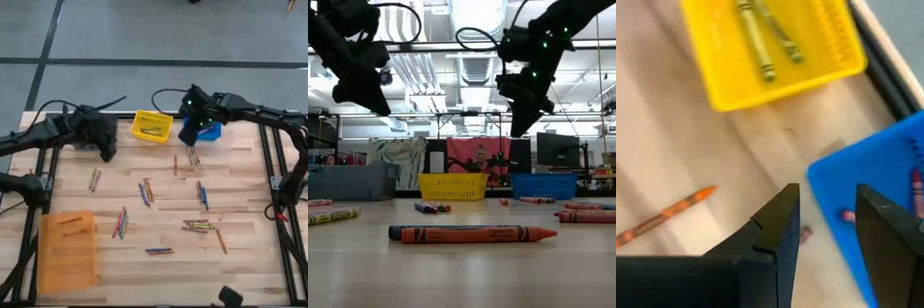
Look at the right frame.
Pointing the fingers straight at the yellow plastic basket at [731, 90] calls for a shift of 7.8 cm left and 2.3 cm up.
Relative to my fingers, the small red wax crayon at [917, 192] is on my right.
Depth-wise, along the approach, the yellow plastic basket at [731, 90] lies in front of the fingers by 15.0 cm.
